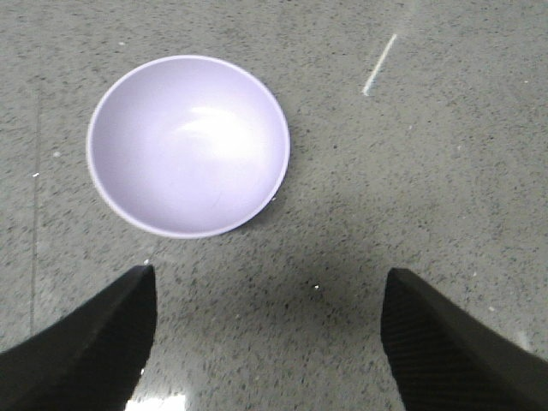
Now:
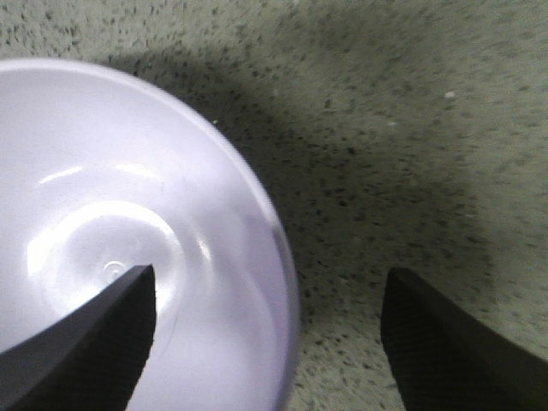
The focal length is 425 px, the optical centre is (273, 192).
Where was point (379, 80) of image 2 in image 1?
[319, 103]
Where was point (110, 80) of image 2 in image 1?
[224, 66]
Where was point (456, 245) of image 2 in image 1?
[353, 174]
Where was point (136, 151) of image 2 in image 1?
[216, 107]
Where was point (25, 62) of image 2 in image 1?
[193, 57]
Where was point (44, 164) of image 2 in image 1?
[175, 108]
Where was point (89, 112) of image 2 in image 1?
[205, 84]
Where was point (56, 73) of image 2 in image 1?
[204, 62]
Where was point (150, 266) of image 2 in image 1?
on the gripper
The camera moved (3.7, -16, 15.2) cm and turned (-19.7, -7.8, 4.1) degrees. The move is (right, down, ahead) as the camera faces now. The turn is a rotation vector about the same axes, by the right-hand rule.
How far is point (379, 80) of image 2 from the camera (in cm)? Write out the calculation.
Match in image 1: (319, 103)
Lens distortion: small
With the camera's turn undone = (319, 103) rotated by (19.7, 7.8, -4.1) degrees = (377, -80)
Parallax in y = -80 - 80 = -160 px
Pixels from centre = -80 - 192 = -272 px
Depth = (focal length * move down - pixels from centre * move ahead) / parallax = (425 * (-16) - (-272) * 15.2) / (-160) = (-6800 - (-4134.4)) / (-160) = -2665.6 / (-160) = 16.7 cm
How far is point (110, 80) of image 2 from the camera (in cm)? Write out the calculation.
Match in image 1: (224, 66)
Lens distortion: small
With the camera's turn undone = (224, 66) rotated by (19.7, 7.8, -4.1) degrees = (263, -114)
Parallax in y = -114 - 80 = -194 px
Pixels from centre = -114 - 192 = -306 px
Depth = (focal length * move down - pixels from centre * move ahead) / parallax = (425 * (-16) - (-306) * 15.2) / (-194) = (-6800 - (-4651.2)) / (-194) = -2148.8 / (-194) = 11.1 cm
